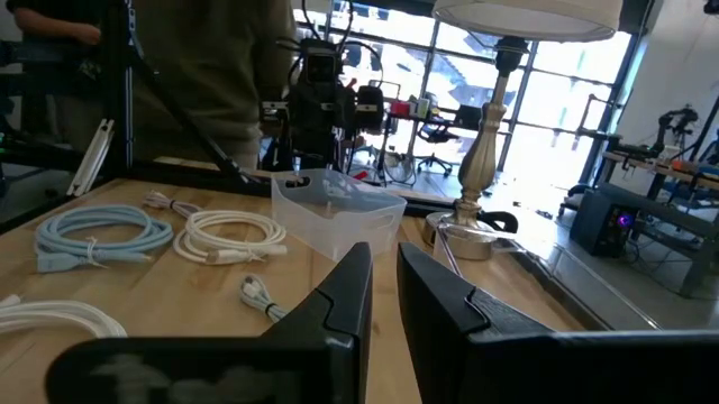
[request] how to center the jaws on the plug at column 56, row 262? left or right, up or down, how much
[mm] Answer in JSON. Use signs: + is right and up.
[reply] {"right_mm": -330, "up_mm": -140}
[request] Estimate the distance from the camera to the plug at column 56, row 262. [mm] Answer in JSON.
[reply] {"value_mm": 382}
